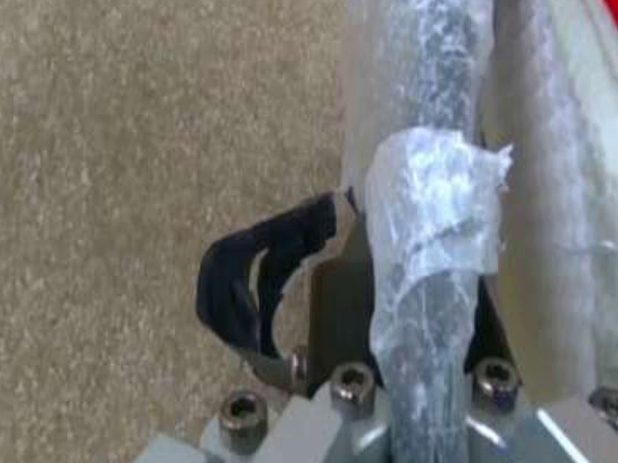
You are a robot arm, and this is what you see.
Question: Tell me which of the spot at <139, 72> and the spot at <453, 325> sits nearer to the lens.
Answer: The spot at <453, 325> is nearer.

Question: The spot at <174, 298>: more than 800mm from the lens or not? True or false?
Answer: False.

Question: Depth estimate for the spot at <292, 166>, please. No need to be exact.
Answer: Around 374mm.

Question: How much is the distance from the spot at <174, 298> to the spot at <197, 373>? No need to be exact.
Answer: Somewhere around 36mm.

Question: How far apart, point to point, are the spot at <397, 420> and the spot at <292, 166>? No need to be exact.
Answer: That's roughly 282mm.

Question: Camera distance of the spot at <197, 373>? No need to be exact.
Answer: Its depth is about 315mm.

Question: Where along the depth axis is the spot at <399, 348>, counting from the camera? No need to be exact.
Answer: I'd say 101mm.

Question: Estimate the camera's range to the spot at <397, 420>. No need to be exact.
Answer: I'd estimate 99mm.

